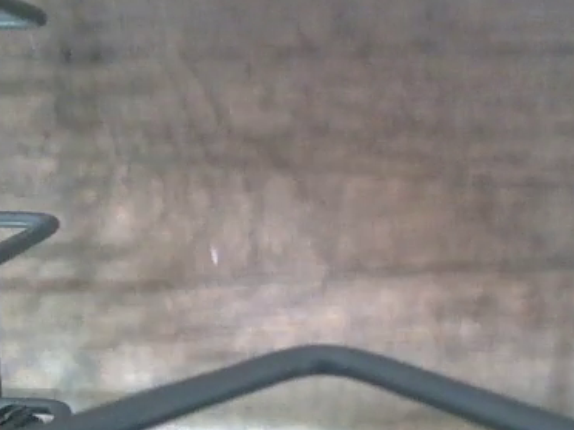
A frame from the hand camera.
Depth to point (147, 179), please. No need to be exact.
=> 0.11 metres
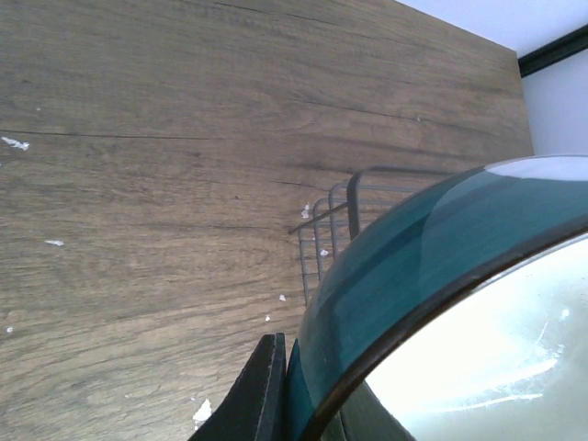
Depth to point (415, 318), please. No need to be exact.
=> 0.06 metres
